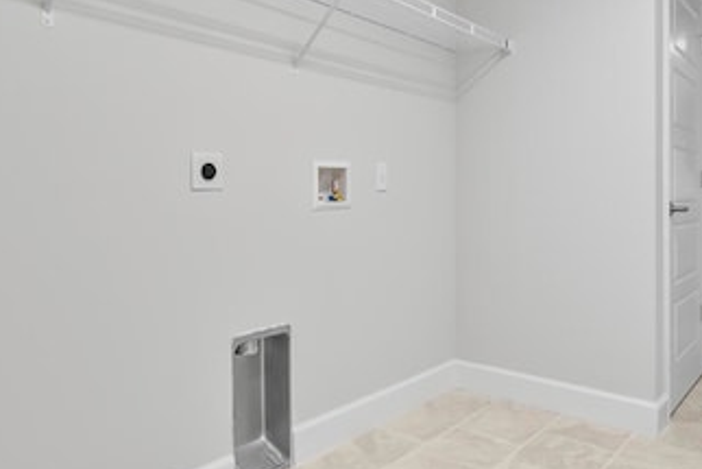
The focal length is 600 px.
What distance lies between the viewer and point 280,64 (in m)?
2.04

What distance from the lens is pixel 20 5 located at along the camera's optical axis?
1409 mm

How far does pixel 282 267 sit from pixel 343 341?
1.50ft

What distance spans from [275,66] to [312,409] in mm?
1233

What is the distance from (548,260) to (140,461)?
1849 mm

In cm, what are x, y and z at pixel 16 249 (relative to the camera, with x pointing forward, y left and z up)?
(143, 80, -3)

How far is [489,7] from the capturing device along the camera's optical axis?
2.80 metres

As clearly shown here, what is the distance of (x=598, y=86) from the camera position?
251 centimetres

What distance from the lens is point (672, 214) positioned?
2653 mm

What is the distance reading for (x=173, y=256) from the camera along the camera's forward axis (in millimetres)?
1752

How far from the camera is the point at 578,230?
2.60m

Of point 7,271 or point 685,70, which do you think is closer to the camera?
point 7,271

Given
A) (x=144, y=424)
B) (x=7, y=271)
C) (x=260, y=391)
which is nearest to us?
(x=7, y=271)

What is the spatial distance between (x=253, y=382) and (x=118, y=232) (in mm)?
782

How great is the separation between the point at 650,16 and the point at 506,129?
2.42ft

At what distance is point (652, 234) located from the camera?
242 cm

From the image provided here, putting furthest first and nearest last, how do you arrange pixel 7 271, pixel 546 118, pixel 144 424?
1. pixel 546 118
2. pixel 144 424
3. pixel 7 271

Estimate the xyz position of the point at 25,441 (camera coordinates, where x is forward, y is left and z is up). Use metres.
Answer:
(1.47, 0.79, -0.50)

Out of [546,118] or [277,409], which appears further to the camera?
[546,118]

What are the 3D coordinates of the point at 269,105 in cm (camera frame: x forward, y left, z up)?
(201, 28, 44)

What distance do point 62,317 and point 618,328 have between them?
2.10 m

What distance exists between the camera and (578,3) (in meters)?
2.54

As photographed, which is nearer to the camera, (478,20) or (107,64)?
(107,64)
